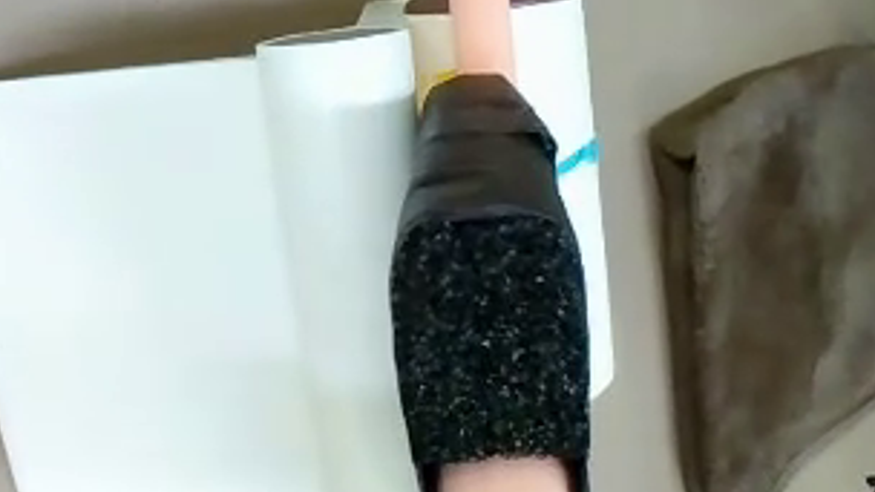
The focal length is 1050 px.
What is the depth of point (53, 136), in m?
0.20
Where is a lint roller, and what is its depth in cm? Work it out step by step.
Pixel: (490, 349)
Endpoints: (394, 365), (589, 348)
Apparent size = √((589 − 394)² + (365 − 348)²) = 196 px
Actual size ≈ 2.1 cm
Depth = focal length × actual size ÷ apparent size = 1050 × 2.1 ÷ 196 = 11.2 cm
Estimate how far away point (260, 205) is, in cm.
18.7
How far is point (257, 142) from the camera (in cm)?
18.5
